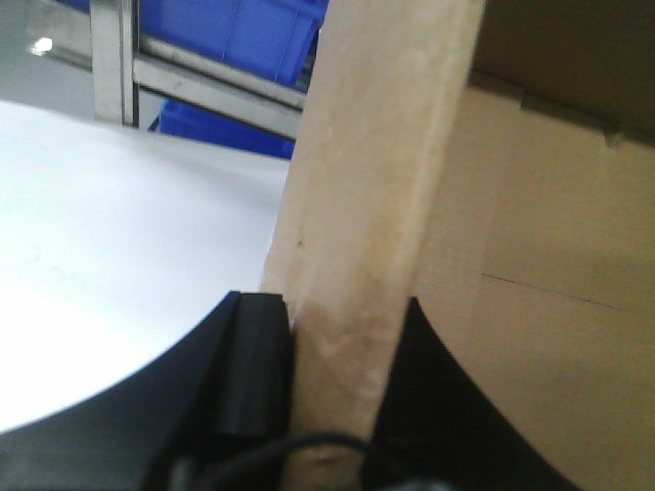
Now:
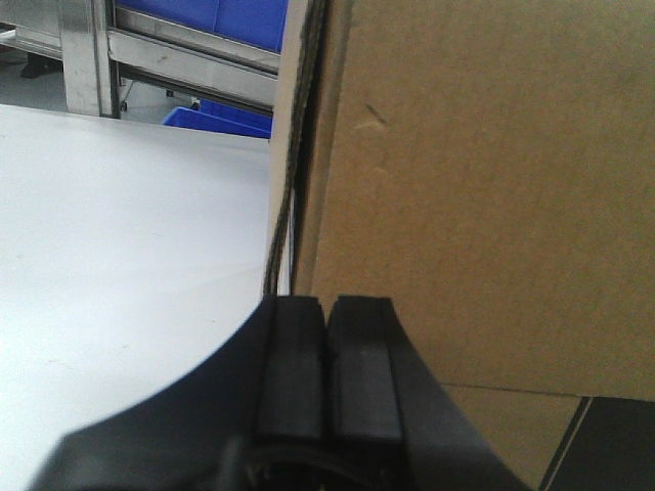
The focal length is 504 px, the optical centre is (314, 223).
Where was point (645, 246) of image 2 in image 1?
hidden
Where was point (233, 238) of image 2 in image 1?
[230, 263]
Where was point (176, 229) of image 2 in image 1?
[188, 253]
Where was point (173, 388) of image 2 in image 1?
on the gripper
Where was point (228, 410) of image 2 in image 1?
on the gripper
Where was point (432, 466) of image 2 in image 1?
on the gripper
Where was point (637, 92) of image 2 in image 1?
hidden
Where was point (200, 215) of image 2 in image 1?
[206, 239]
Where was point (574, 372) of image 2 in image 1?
hidden
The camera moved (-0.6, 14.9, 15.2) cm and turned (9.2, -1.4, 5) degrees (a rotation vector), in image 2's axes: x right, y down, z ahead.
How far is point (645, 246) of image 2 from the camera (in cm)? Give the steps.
Same point in image 1: hidden, so can't triangulate
Depth by eye ≈ 15.8 cm
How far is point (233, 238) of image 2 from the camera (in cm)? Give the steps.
Same point in image 1: (230, 263)
Lens distortion: small
With the camera's turn undone = (230, 263) rotated by (-9.2, 1.4, -5) degrees = (248, 353)
Shift in y = 353 - 238 = 115 px
Pixels from centre = 353 - 223 = 130 px
Depth = (focal length · move down - pixels from centre · move ahead) / shift = (504 · 14.9 - 130 · 15.2) / 115 = (7509.6 - 1976) / 115 = 5533.6 / 115 = 48.1 cm
